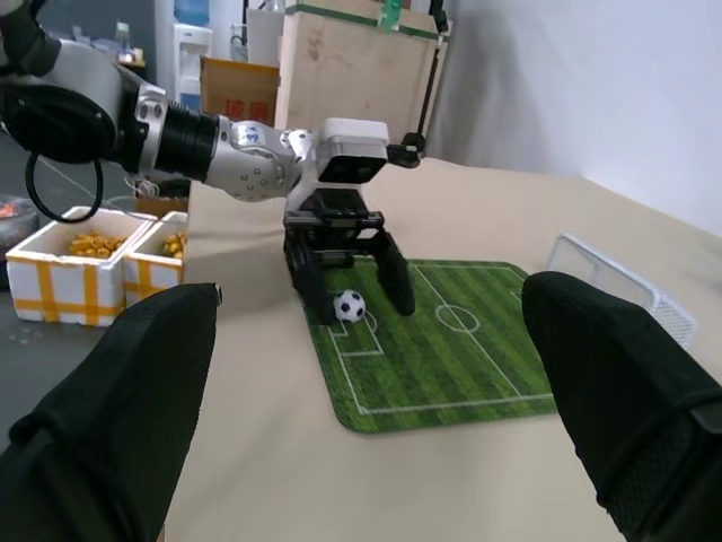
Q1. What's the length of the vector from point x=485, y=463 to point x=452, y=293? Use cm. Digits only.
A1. 17.5

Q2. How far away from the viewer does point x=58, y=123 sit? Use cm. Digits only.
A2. 27.9

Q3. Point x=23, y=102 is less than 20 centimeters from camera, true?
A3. No.

